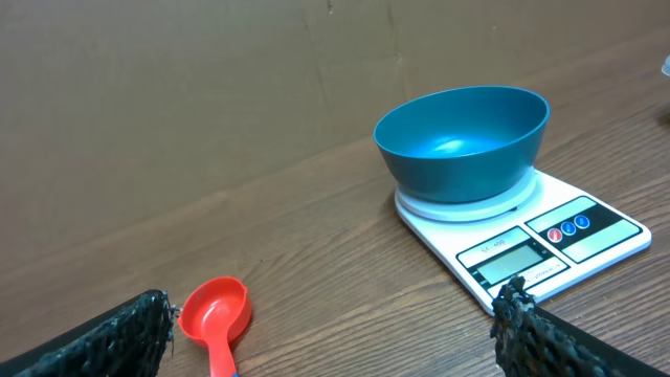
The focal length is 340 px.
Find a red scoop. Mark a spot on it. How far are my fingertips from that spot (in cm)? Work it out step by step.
Where the fingertips would meet: at (333, 309), depth ≈ 9.5 cm
Red scoop: at (215, 313), depth ≈ 33.2 cm
Ahead = object depth − fingertip depth = 33.2 − 9.5 = 23.7 cm
Right of the fingertips ≈ -11.8 cm
Down from the fingertips ≈ 8.8 cm
Distance = √(ahead² + right² + down²) = √(23.7² + (-11.8)² + 8.8²) = 27.9 cm
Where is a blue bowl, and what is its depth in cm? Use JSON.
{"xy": [462, 140], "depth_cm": 41.7}
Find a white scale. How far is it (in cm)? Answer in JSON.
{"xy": [539, 236], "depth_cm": 29.3}
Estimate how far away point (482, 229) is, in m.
0.31
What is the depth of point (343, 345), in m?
0.28
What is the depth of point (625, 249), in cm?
26.5
